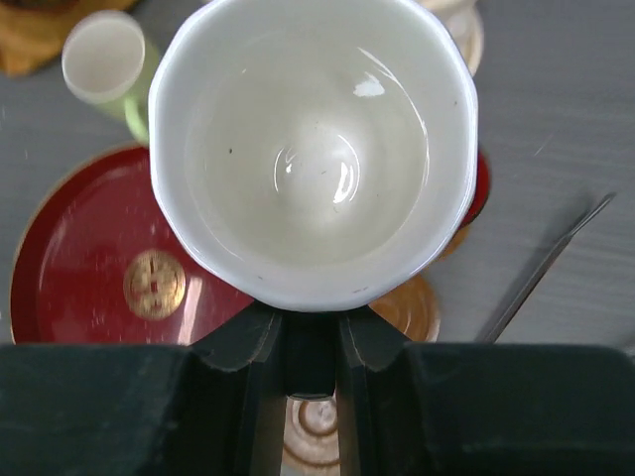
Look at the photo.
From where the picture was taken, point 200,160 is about 4 inches away.
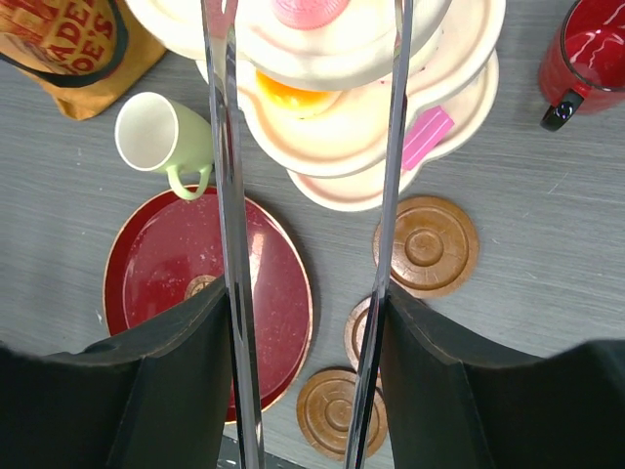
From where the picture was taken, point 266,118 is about 12 inches away.
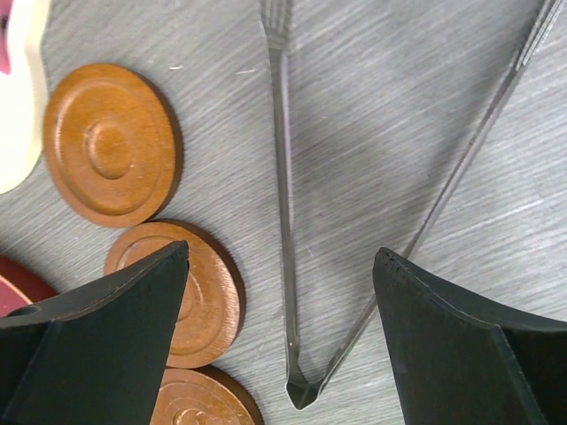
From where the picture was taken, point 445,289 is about 4 inches away.
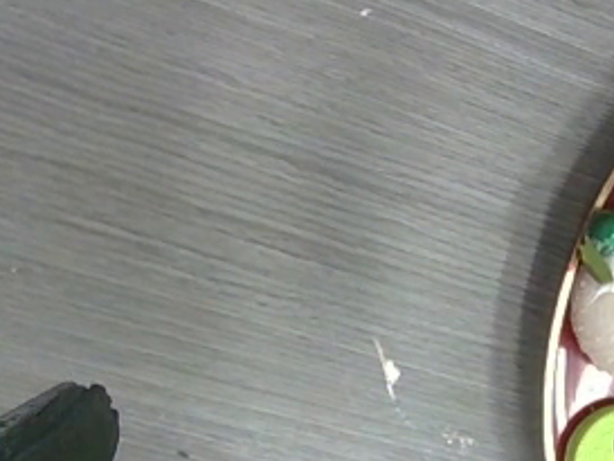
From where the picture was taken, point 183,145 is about 12 inches away.
